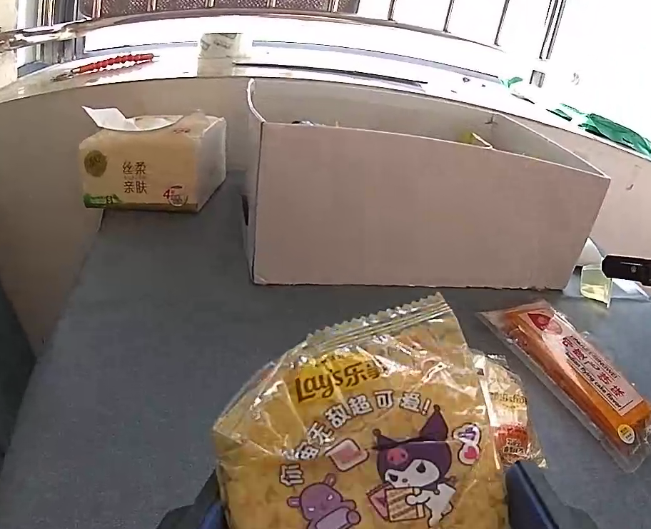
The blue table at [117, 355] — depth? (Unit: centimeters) 24.5 centimeters
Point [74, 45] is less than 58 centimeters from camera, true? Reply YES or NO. NO
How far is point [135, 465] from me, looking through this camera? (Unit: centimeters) 18.3 centimeters
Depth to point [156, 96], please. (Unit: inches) 18.5 inches
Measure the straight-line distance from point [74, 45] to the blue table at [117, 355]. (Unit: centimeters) 98.8 centimeters
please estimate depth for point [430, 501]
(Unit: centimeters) 8.9 centimeters
